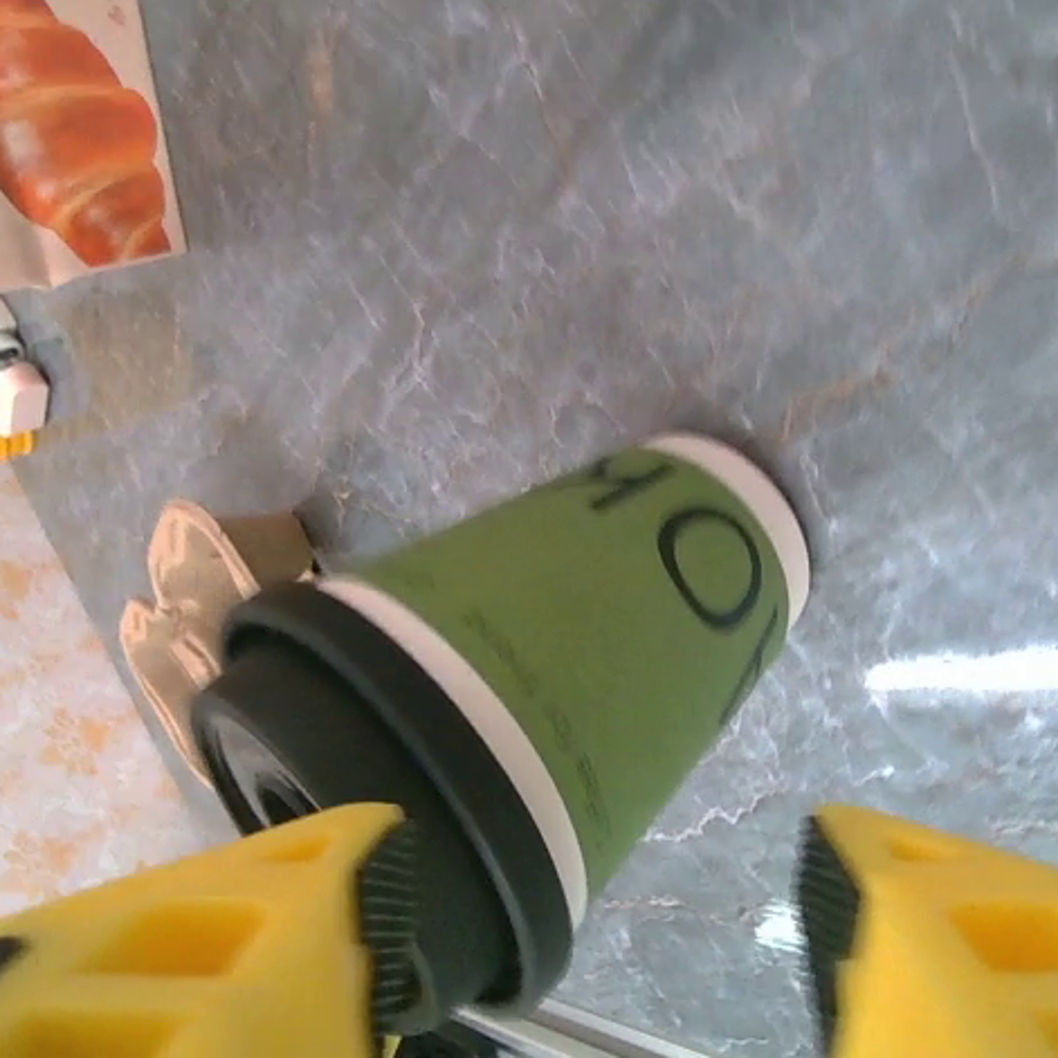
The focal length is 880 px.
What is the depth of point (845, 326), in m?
0.183
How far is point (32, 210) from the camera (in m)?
0.303
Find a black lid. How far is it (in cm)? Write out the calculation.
Position in the image: (320, 719)
Edge pixels: (228, 620), (535, 999)
Size in pixels = sqrt((535 - 228)^2 + (999 - 620)^2) = 488 px
Real size ≈ 7.9 cm
Distance from the camera = focal length * real size / size in pixels = 880 * 7.9 / 488 = 14.2 cm
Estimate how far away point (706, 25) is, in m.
0.178
